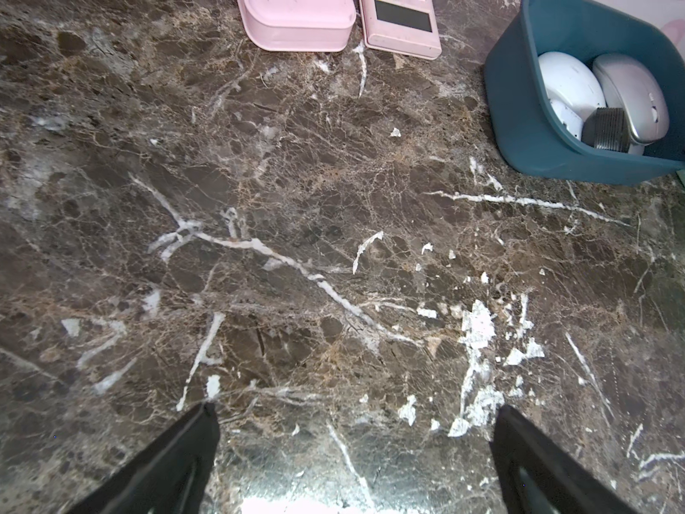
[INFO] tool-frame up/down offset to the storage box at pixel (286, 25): 13.6 centimetres up
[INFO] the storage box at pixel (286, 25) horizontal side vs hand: Left
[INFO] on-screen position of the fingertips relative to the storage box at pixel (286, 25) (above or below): Below
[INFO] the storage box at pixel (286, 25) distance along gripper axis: 20.6 centimetres
